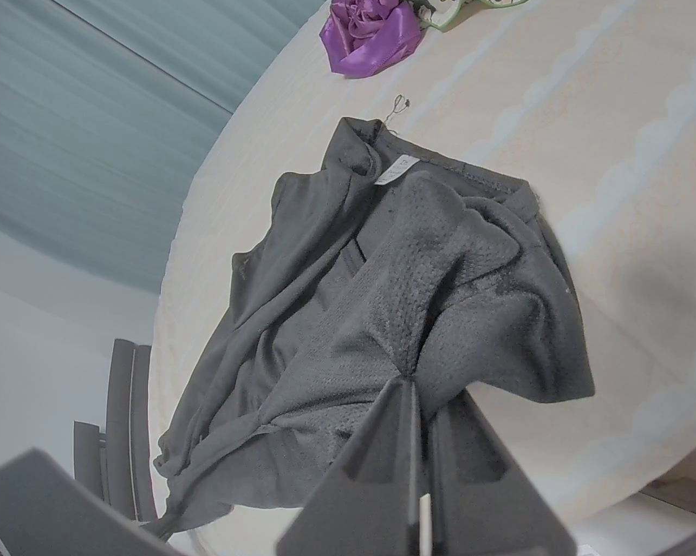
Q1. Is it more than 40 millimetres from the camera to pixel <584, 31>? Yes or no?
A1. yes

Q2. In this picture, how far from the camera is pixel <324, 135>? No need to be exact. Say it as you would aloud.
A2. two hundred ninety-five millimetres

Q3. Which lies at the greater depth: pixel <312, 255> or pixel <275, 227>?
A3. pixel <275, 227>

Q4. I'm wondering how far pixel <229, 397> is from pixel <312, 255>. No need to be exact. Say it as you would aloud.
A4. one hundred sixty millimetres

